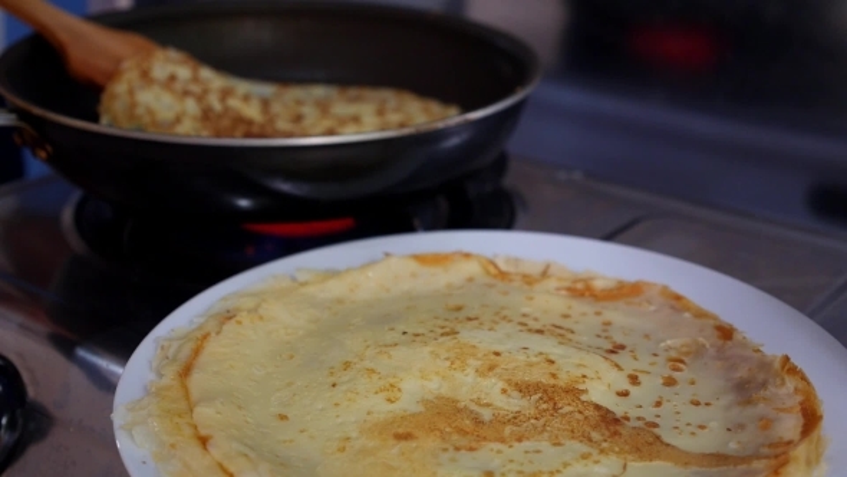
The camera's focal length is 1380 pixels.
Figure out the length of the golden pancake at (249,104). Reply in plain English.
Answer: About 19.0 cm, I think.
Judging from the image, how far is the golden pancake at (249,104) from the stove burner at (280,237)? Reply in plain English.
Answer: Around 9.8 cm.
Next: overall length of the stove burner at (280,237). Reply in plain English.
Answer: About 21.4 cm, I think.
